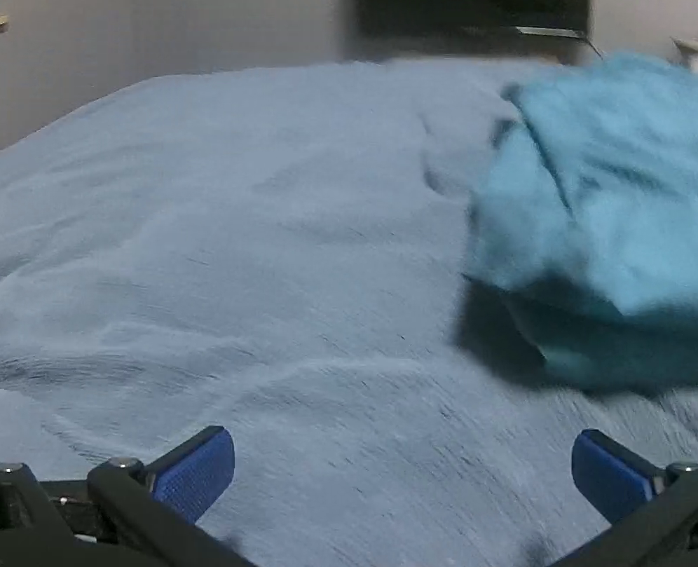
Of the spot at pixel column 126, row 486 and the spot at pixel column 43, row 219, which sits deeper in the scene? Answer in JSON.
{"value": "spot at pixel column 43, row 219"}

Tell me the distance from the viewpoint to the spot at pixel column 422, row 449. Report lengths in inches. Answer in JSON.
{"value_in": 8.0}

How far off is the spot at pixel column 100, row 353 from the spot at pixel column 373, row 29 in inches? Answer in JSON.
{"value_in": 66.6}

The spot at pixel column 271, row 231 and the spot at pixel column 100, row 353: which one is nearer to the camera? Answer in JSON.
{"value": "spot at pixel column 100, row 353"}

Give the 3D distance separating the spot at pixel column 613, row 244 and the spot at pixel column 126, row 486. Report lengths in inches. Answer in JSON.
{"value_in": 7.1}

